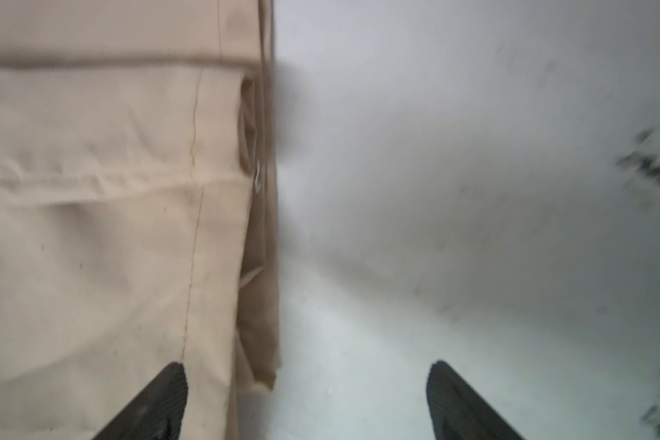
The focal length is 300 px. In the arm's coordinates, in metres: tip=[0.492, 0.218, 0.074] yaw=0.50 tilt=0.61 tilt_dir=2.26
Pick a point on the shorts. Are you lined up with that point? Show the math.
Shorts: pixel (47, 222)
Going straight down, the gripper lands at: (319, 329)
Error right in the image ≈ -0.143 m
Error up in the image ≈ 0.051 m
Image right, in the arm's axes = (cos(yaw), sin(yaw)) = (cos(0.50), sin(0.50)) = (0.878, 0.479)
Image up, in the arm's axes = (-sin(yaw), cos(yaw)) = (-0.479, 0.878)
Move = error right · image right + error up · image up = -0.143 · (0.878, 0.479) + 0.051 · (-0.479, 0.878) = (-0.150, -0.024) m
Goal = tip + move = (0.492, 0.218) + (-0.150, -0.024) = (0.342, 0.194) m
Length of the move = √((-0.150)² + (-0.024)²) = 0.152 m
Lined up (within 0.02 m)? 0.152 ≥ 0.02, so no
